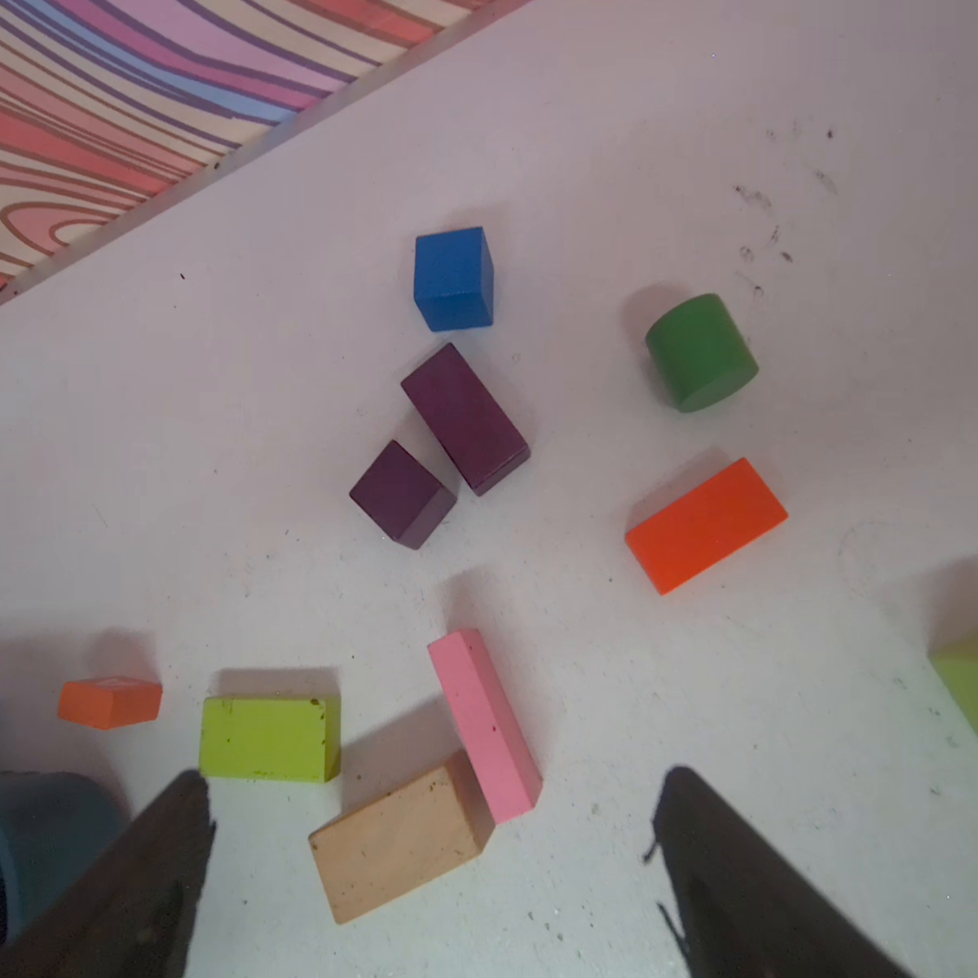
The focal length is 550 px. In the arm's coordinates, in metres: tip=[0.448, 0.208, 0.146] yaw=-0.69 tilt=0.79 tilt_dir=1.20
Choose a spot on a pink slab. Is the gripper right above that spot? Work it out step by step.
Pink slab: pixel (485, 722)
Where the gripper would land: (535, 719)
Gap right in the image ~ -0.014 m
Gap up in the image ~ 0.001 m
Image right, in the arm's axes = (cos(yaw), sin(yaw)) = (cos(-0.69), sin(-0.69)) = (0.771, -0.637)
Image up, in the arm's axes = (-sin(yaw), cos(yaw)) = (0.637, 0.771)
Move = gap right * image right + gap up * image up = -0.014 * (0.771, -0.637) + 0.001 * (0.637, 0.771) = (-0.010, 0.010) m
Goal = tip + move = (0.448, 0.208) + (-0.010, 0.010) = (0.438, 0.218) m
Distance to move = sqrt((-0.010)**2 + 0.010**2) = 0.014 m
Lined up (within 0.02 m)? 0.014 < 0.02, so yes
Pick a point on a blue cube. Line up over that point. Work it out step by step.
Blue cube: pixel (451, 276)
Where the gripper would land: (535, 719)
Gap right in the image ~ -0.024 m
Gap up in the image ~ 0.171 m
Image right, in the arm's axes = (cos(yaw), sin(yaw)) = (cos(-0.69), sin(-0.69)) = (0.771, -0.637)
Image up, in the arm's axes = (-sin(yaw), cos(yaw)) = (0.637, 0.771)
Move = gap right * image right + gap up * image up = -0.024 * (0.771, -0.637) + 0.171 * (0.637, 0.771) = (0.090, 0.147) m
Goal = tip + move = (0.448, 0.208) + (0.090, 0.147) = (0.538, 0.355) m
Distance to move = sqrt(0.090**2 + 0.147**2) = 0.172 m
Lined up to begin with (within 0.02 m)? 0.172 >= 0.02, so no
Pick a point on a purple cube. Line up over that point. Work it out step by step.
Purple cube: pixel (403, 495)
Where the gripper would land: (535, 719)
Gap right in the image ~ -0.045 m
Gap up in the image ~ 0.082 m
Image right, in the arm's axes = (cos(yaw), sin(yaw)) = (cos(-0.69), sin(-0.69)) = (0.771, -0.637)
Image up, in the arm's axes = (-sin(yaw), cos(yaw)) = (0.637, 0.771)
Move = gap right * image right + gap up * image up = -0.045 * (0.771, -0.637) + 0.082 * (0.637, 0.771) = (0.018, 0.092) m
Goal = tip + move = (0.448, 0.208) + (0.018, 0.092) = (0.466, 0.300) m
Distance to move = sqrt(0.018**2 + 0.092**2) = 0.094 m
Lined up to begin with (within 0.02 m)? 0.094 >= 0.02, so no
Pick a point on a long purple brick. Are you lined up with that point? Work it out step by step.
Long purple brick: pixel (464, 418)
Where the gripper would land: (535, 719)
Gap right in the image ~ -0.023 m
Gap up in the image ~ 0.116 m
Image right, in the arm's axes = (cos(yaw), sin(yaw)) = (cos(-0.69), sin(-0.69)) = (0.771, -0.637)
Image up, in the arm's axes = (-sin(yaw), cos(yaw)) = (0.637, 0.771)
Move = gap right * image right + gap up * image up = -0.023 * (0.771, -0.637) + 0.116 * (0.637, 0.771) = (0.056, 0.104) m
Goal = tip + move = (0.448, 0.208) + (0.056, 0.104) = (0.504, 0.312) m
Distance to move = sqrt(0.056**2 + 0.104**2) = 0.118 m
Lined up (within 0.02 m)? 0.118 >= 0.02, so no
